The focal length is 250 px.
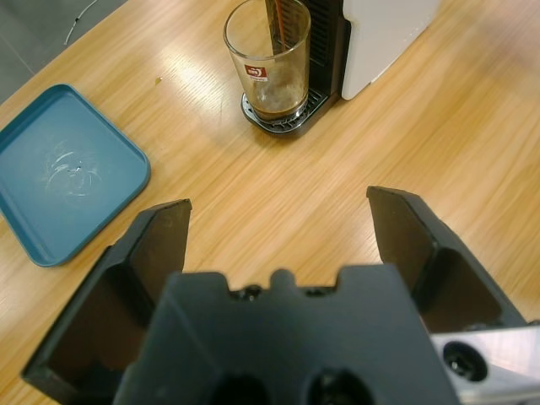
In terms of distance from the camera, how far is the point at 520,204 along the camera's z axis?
0.789 feet

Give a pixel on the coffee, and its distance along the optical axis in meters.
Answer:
[274, 109], 0.247 meters

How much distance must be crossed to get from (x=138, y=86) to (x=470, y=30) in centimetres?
44.1

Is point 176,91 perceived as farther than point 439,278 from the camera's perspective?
Yes

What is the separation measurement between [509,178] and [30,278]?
1.716 feet

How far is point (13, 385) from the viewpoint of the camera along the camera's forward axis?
242 millimetres

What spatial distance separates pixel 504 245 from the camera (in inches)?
9.11

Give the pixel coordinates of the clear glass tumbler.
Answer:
(268, 63)

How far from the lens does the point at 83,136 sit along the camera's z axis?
1.067ft

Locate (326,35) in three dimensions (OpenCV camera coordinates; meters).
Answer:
(0.044, -0.157, 0.215)

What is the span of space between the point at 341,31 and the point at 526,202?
23.9 centimetres

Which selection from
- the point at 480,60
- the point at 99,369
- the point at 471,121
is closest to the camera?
the point at 99,369

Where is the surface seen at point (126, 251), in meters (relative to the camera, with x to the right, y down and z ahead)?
(-0.046, 0.010, 0.076)

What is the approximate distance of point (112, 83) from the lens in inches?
13.75

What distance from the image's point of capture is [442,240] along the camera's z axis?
0.075m

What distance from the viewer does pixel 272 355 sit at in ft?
0.142

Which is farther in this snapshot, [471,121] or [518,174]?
[471,121]

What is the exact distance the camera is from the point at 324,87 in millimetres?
267

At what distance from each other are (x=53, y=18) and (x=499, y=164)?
2.664 metres
